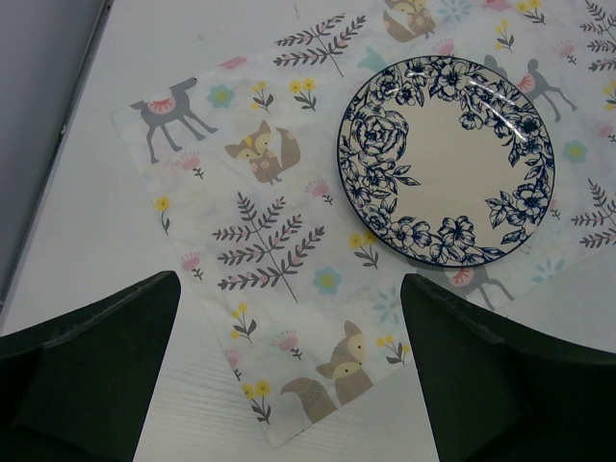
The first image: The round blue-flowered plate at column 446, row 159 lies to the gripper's right.
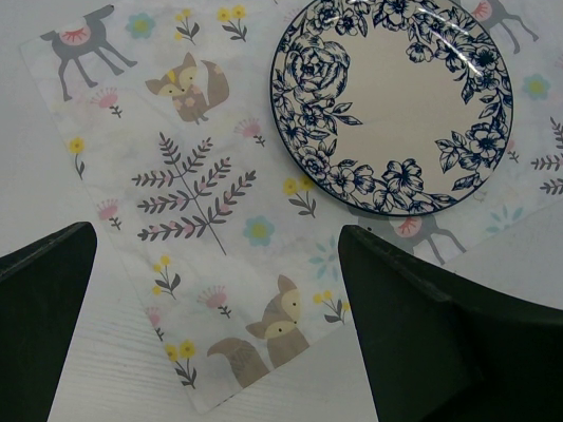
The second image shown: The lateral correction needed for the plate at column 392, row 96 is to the right.
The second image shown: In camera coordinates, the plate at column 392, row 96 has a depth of 37.1 cm.
